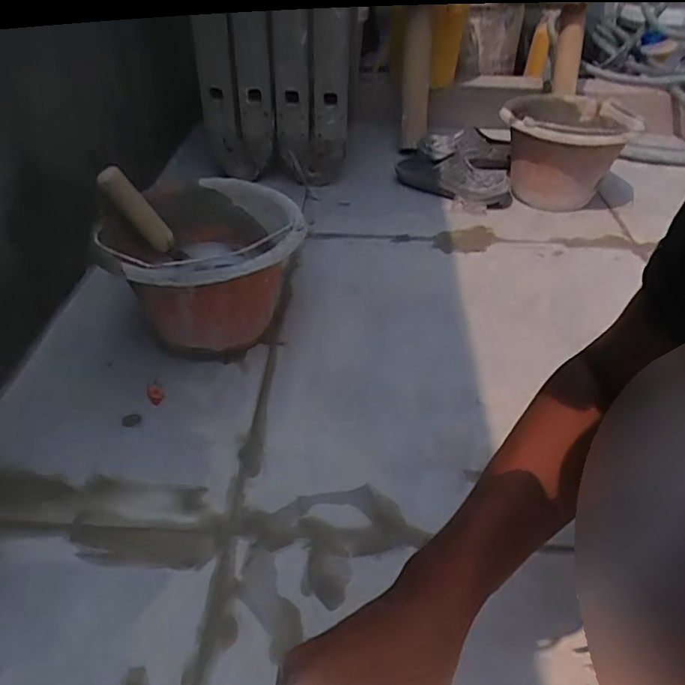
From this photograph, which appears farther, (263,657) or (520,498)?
(263,657)

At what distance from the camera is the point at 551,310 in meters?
0.857

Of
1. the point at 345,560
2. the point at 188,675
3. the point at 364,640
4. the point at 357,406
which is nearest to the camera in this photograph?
the point at 364,640

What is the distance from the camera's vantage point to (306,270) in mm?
876

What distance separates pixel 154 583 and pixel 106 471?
0.145 meters

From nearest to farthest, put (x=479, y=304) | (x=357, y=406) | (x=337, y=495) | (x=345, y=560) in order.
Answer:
1. (x=345, y=560)
2. (x=337, y=495)
3. (x=357, y=406)
4. (x=479, y=304)

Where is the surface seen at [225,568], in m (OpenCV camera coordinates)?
(-0.108, 0.209, 0.518)

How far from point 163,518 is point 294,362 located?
261 mm

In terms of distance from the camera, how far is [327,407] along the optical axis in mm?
689

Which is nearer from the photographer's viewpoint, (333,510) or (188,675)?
(188,675)

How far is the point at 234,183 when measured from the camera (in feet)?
2.533

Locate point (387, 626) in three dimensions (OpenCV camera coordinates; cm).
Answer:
(2.4, 14.8, 29.1)

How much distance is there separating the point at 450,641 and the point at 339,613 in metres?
0.215

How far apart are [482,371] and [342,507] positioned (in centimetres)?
28.4

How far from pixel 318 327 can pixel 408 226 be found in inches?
13.39

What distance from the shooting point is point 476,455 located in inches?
24.76

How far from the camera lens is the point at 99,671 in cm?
44.5

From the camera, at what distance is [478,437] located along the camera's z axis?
25.88 inches

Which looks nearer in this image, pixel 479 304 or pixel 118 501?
pixel 118 501

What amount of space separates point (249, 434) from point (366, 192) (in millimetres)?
702

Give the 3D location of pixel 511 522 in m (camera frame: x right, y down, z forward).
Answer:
(0.103, 0.110, 0.342)

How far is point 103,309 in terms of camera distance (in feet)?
2.172

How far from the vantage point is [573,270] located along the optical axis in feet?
3.028
